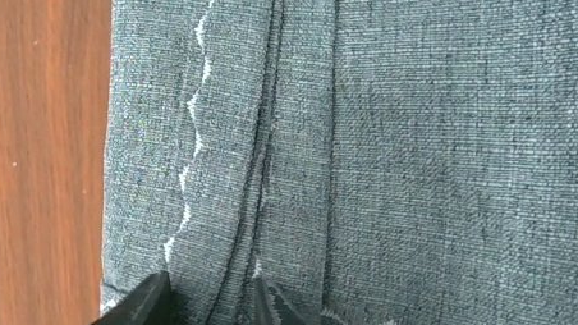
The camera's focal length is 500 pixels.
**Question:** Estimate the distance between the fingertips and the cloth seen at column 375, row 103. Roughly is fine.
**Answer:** About 3 inches.

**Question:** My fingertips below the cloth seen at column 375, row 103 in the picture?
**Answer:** Yes.

